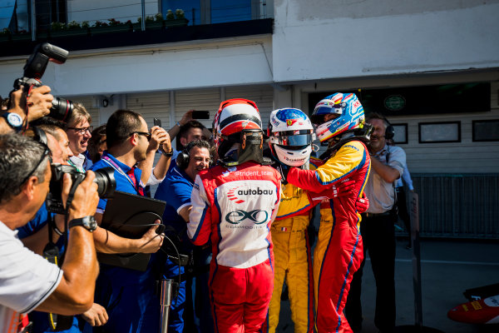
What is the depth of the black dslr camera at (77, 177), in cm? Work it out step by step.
Edges: (49, 187), (115, 187)
Actual size ≈ 28.6 cm
Size in the image = 115 − 49 = 66 px
Focal length ≈ 410 px
Distance from the camera = focal length × actual size ÷ size in the image = 410 × 28.6 ÷ 66 = 177.7 cm
